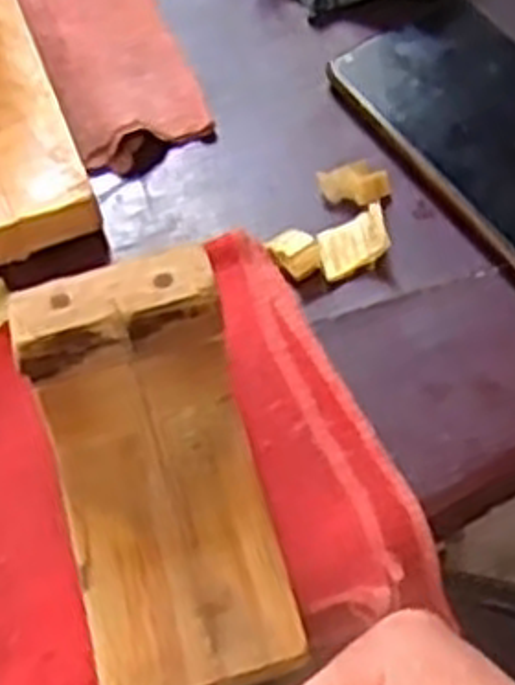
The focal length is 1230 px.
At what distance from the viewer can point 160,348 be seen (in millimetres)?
373

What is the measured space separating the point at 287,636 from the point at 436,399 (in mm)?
100

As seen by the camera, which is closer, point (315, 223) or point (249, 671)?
point (249, 671)

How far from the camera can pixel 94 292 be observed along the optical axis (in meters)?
0.36

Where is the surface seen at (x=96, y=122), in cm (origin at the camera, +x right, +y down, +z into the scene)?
(-6.4, -8.8, 49.1)

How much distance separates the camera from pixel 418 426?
0.42 meters

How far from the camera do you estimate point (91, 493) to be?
39.9 centimetres

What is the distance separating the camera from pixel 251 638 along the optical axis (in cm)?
37.1

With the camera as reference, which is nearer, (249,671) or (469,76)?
(249,671)

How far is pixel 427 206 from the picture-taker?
1.540 feet

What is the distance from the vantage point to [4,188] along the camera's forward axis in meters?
0.46

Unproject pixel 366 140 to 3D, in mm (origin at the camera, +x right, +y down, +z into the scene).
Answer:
(45, -83, 496)

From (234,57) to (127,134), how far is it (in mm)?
69

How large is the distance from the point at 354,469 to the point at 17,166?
0.17m

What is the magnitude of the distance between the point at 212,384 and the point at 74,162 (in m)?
0.13

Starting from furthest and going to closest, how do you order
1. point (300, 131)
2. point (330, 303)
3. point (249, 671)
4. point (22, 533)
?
point (300, 131) > point (330, 303) > point (22, 533) > point (249, 671)

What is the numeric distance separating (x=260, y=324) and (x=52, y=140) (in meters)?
0.11

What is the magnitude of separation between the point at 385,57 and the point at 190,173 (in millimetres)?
96

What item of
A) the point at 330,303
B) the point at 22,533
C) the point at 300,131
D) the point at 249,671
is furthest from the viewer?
the point at 300,131

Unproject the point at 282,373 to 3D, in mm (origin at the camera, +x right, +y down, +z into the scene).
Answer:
(9, 11, 431)

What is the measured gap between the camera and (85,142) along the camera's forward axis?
0.49m

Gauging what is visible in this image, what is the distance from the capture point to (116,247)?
0.47 meters
